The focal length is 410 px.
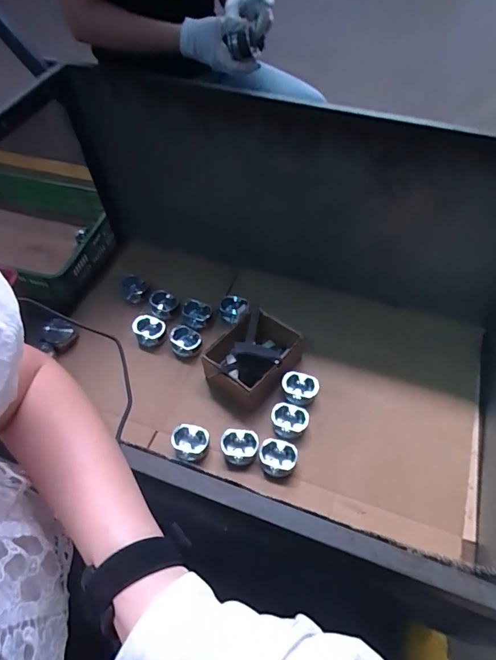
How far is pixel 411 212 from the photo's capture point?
0.939 metres

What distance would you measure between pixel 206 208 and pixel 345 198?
0.353 m

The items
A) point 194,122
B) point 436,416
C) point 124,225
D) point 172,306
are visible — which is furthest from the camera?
point 124,225

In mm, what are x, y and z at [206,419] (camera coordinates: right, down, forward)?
(-94, 206, 932)

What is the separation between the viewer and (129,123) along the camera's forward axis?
882mm

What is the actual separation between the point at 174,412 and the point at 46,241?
886 millimetres

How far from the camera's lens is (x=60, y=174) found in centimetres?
161.9

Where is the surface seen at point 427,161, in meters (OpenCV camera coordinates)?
(0.352, -0.329, 0.828)

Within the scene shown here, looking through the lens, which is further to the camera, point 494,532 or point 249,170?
point 249,170

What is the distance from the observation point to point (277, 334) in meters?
1.015

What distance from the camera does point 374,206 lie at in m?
0.986

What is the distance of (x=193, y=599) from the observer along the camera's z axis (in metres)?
0.234

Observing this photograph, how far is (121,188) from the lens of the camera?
1.049 meters

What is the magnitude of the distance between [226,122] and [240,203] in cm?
28.9

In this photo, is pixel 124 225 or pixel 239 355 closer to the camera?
pixel 239 355

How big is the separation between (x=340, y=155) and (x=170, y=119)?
0.354 meters

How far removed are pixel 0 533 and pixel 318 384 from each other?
75.5cm

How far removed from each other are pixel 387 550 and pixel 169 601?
20.9 cm

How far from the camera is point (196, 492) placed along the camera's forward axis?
1.251 feet

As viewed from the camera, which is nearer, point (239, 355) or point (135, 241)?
point (239, 355)

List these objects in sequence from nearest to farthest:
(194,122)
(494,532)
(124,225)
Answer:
(494,532)
(194,122)
(124,225)

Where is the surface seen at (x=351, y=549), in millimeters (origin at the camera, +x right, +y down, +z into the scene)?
(91, 193, 351)

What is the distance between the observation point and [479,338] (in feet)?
3.326
